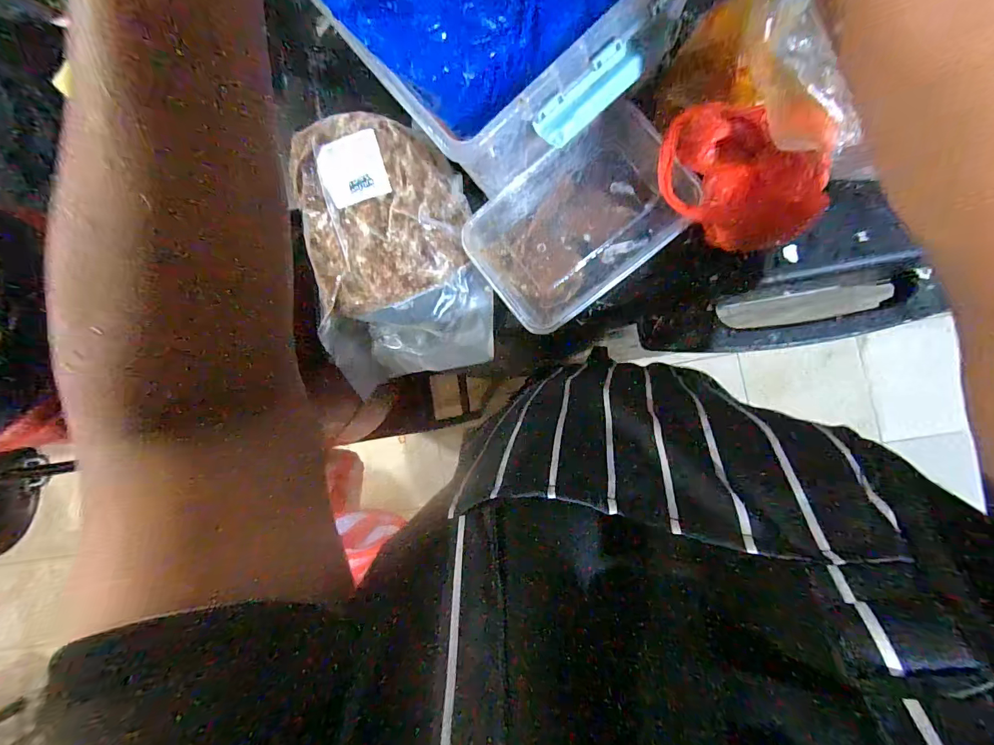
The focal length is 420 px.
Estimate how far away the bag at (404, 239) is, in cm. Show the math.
Edge pixels: (347, 112), (417, 373)
Actual size ≈ 24.3 cm
Apparent size = √((417 - 347)² + (373 - 112)²) = 270 px
Depth = focal length × actual size / apparent size = 420 × 24.3 / 270 = 37.8 cm
